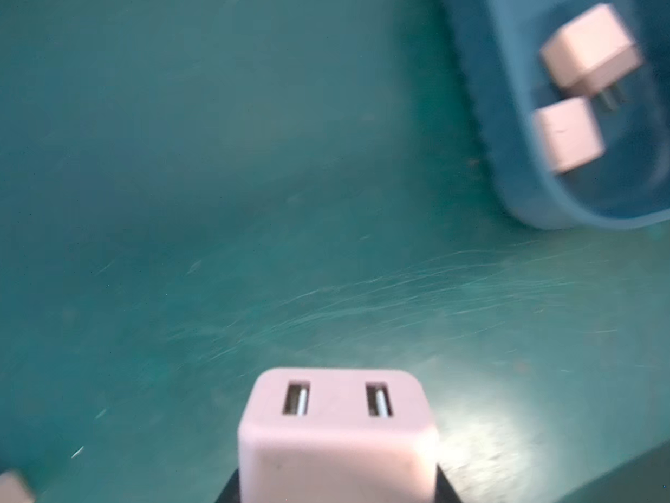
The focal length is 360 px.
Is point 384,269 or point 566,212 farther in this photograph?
point 384,269

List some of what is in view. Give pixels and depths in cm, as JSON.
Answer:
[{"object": "pink plug", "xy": [336, 420], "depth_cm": 7.3}, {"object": "blue storage box", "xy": [483, 82], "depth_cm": 21.3}]

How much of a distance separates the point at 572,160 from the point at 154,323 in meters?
0.280

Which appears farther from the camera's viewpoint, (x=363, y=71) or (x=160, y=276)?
(x=363, y=71)

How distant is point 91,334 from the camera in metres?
0.221

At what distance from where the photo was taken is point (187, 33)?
237mm

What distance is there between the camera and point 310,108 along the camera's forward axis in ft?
0.794

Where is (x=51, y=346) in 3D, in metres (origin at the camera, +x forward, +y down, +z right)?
(0.218, 0.054, -0.171)

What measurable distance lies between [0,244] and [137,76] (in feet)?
0.414

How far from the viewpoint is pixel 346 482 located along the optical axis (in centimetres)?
7.2

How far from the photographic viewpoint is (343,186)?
0.241 metres

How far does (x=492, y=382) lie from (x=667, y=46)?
0.247m

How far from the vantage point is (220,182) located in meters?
0.233

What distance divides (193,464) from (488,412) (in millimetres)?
193

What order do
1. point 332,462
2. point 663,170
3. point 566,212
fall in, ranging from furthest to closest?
point 663,170 → point 566,212 → point 332,462

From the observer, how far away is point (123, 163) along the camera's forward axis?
228 mm

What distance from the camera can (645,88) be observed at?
10.38 inches

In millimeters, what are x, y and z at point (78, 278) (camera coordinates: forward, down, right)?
(222, 16, -157)
